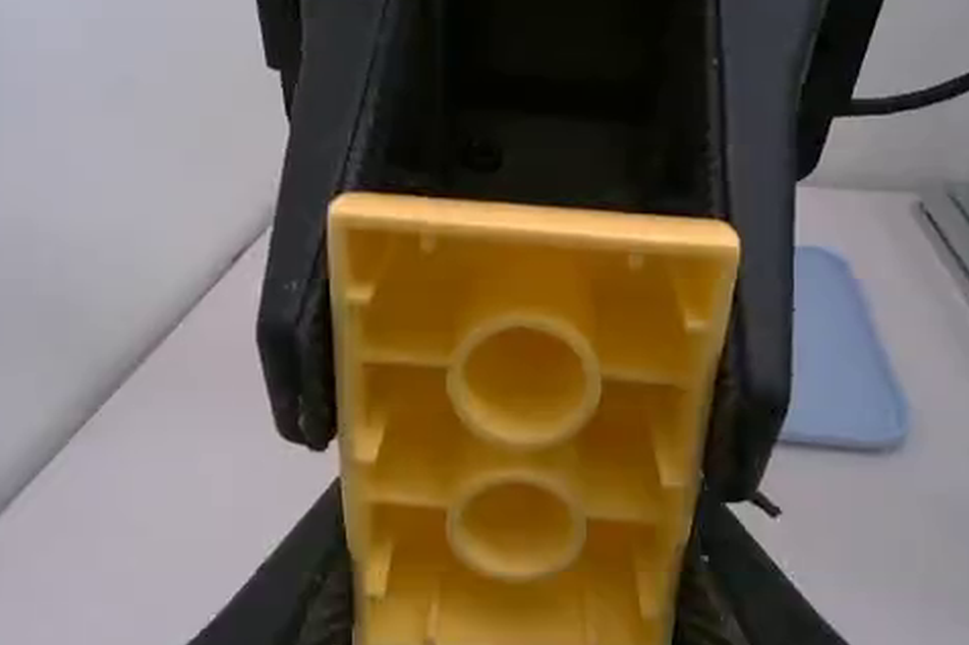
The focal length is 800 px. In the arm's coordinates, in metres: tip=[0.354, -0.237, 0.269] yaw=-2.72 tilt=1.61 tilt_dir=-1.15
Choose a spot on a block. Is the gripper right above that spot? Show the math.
Block: at (524, 438)
Where the gripper would land: below the picture
Gap right in the picture ≈ 0.002 m
Gap up in the picture ≈ -0.015 m, ignoring height (the point only appears above the landing spot because of the viewpoint)
Picture right, in the arm's axes = (cos(yaw), sin(yaw)) = (cos(-2.72), sin(-2.72)) = (-0.912, -0.409)
Picture up, in the arm's axes = (-sin(yaw), cos(yaw)) = (0.409, -0.912)
Move = gap right · picture right + gap up · picture up = 0.002 · (-0.912, -0.409) + (-0.015) · (0.409, -0.912) = (-0.008, 0.013) m
Goal = tip + move = (0.354, -0.237) + (-0.008, 0.013) = (0.346, -0.224) m
Length of the move = √((-0.008)² + 0.013²) = 0.015 m
Lined up (within 0.02 m)? 0.015 < 0.02, so yes
